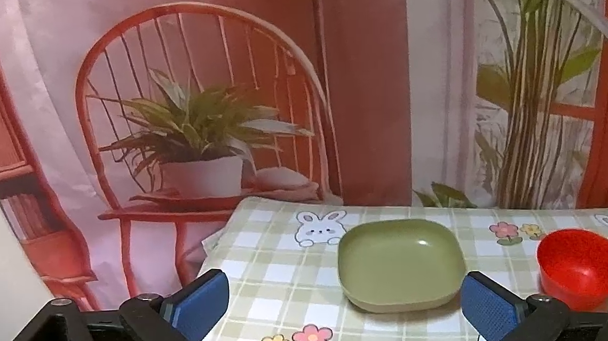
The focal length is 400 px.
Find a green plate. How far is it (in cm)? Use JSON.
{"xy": [395, 266], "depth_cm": 47.6}
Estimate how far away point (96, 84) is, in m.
0.511
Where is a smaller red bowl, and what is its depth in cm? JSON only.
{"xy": [582, 268], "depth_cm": 42.0}
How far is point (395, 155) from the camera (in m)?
0.592
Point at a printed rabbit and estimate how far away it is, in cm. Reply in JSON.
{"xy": [315, 230], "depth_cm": 55.9}
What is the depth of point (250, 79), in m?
0.522
